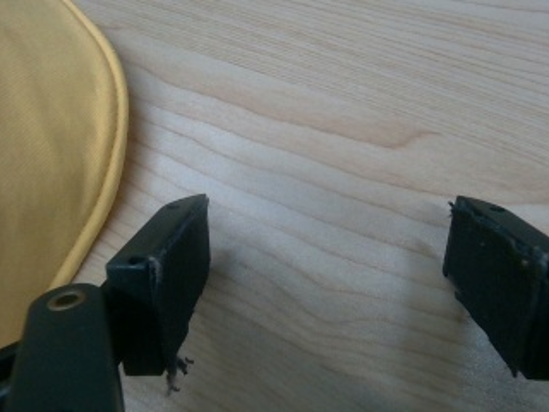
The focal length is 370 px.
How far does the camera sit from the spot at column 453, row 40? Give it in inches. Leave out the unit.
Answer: 6.0
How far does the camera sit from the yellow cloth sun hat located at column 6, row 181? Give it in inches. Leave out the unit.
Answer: 3.5
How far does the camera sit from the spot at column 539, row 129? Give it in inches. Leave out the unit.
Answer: 5.1
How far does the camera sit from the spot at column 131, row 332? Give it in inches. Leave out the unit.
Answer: 2.7
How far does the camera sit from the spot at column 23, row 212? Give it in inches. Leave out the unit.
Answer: 3.7
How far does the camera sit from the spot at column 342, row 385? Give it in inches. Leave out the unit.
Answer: 3.6
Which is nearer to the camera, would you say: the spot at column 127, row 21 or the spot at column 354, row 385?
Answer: spot at column 354, row 385
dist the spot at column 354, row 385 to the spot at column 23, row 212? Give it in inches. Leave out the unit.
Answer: 3.6
